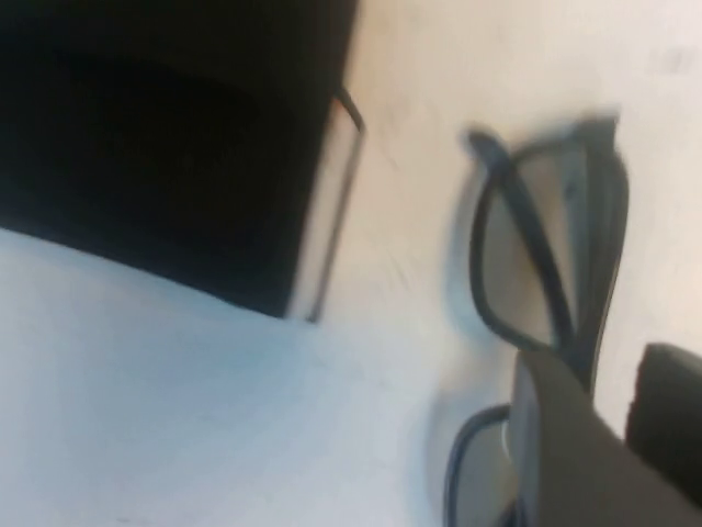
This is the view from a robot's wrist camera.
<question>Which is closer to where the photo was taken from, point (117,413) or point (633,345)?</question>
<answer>point (633,345)</answer>
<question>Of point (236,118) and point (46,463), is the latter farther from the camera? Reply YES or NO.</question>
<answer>YES</answer>
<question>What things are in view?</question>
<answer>Dark-framed glasses and a black book-like object</answer>
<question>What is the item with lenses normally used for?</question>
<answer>Helping someone see clearly</answer>
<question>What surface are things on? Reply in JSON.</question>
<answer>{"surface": "plain white or pale surface"}</answer>
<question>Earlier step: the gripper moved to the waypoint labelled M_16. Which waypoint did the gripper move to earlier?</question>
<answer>M_16</answer>
